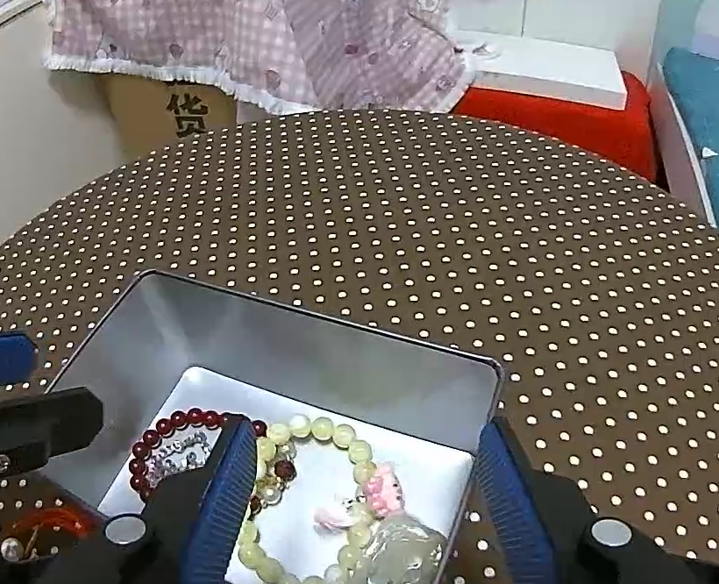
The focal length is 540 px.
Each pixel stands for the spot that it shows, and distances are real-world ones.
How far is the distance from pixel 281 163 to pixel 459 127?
5.36 inches

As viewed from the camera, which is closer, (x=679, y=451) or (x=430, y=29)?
(x=679, y=451)

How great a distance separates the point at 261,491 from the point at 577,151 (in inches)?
12.40

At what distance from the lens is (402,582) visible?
0.570ft

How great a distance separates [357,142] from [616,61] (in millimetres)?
1194

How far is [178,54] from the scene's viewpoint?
91.1 centimetres

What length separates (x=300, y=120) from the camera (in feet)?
1.36

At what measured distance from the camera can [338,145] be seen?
0.39 meters

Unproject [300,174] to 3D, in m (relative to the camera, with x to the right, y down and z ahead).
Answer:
(-0.040, -0.080, 0.363)

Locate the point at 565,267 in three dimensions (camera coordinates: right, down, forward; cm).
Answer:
(11.4, -1.4, 28.5)

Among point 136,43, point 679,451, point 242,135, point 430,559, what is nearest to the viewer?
point 430,559

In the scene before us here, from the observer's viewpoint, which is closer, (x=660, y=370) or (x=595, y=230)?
(x=660, y=370)

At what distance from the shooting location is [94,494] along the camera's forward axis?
196 mm

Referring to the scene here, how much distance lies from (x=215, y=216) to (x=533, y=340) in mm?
209

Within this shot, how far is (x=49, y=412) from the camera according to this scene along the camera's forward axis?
0.12m

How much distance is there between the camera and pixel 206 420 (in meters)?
0.23

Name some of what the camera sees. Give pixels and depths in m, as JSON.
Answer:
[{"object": "tin", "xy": [297, 337], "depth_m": 0.196}]

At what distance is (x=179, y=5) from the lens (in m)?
0.83
